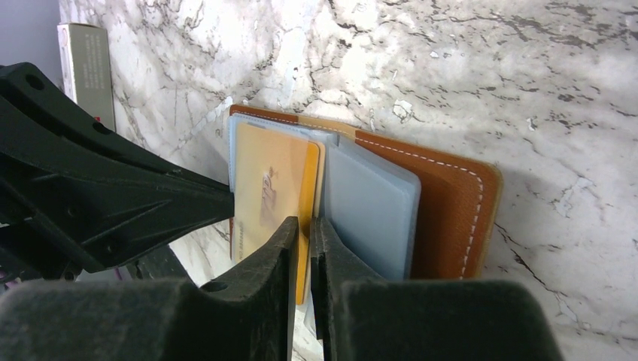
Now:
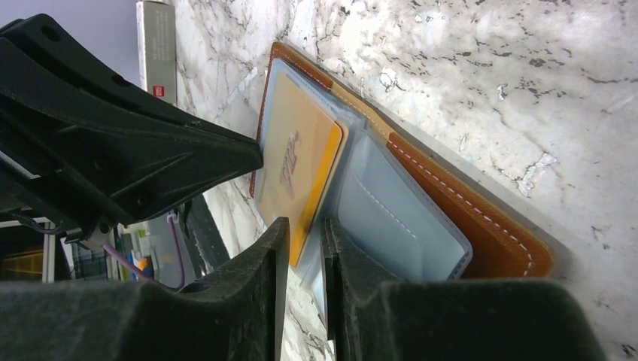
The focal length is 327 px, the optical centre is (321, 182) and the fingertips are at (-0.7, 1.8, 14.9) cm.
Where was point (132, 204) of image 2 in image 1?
[102, 252]
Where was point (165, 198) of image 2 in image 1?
[136, 244]
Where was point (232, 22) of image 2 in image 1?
[194, 49]
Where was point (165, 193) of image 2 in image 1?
[136, 239]
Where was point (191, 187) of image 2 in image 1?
[165, 233]
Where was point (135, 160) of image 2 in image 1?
[110, 207]
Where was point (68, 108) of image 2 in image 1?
[52, 157]
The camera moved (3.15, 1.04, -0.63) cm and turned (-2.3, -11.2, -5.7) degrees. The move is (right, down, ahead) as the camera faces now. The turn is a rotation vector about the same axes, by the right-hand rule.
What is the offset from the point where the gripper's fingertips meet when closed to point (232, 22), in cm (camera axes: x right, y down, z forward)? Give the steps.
In image 1: (194, 49)
Lens distortion: small
Without the rotation = (194, 49) rotated by (2.3, 11.2, 5.7) degrees = (275, 32)
Disparity in x = 275 - 232 = 43 px
Pixels from centre = 275 - 321 = -46 px
Depth = (focal length * move right - pixels from centre * move ahead) / disparity = (327 * 3.15 - (-46) * (-0.63)) / 43 = (1030.05 - 28.98) / 43 = 1001.07 / 43 = 23.3 cm
Right of the camera ~ -6.4 cm
Down from the camera ~ -11.6 cm
Offset = (right, down, depth) - fingertips = (-6.4, -11.6, 23.3) - (-0.7, 1.8, 14.9) = (-5.7, -13.4, 8.4) cm
Between the fingers? no
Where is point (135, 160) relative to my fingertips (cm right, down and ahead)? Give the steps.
In image 1: (110, 207)
Lens distortion: small
Without the rotation = (110, 207) rotated by (2.3, 11.2, 5.7) degrees = (191, 176)
Disparity in x = 191 - 135 = 56 px
Pixels from centre = 191 - 321 = -130 px
Depth = (focal length * move right - pixels from centre * move ahead) / disparity = (327 * 3.15 - (-130) * (-0.63)) / 56 = (1030.05 - 81.9) / 56 = 948.15 / 56 = 16.9 cm
Right of the camera = (x - centre x) * depth / focal length = (135 - 321) * 16.9 / 327 = -9.6 cm
Down from the camera = (y - centre y) * depth / focal length = (160 - 182) * 16.9 / 327 = -1.1 cm
Offset = (right, down, depth) - fingertips = (-9.6, -1.1, 16.9) - (-0.7, 1.8, 14.9) = (-8.9, -2.9, 2.0) cm
Between the fingers? no
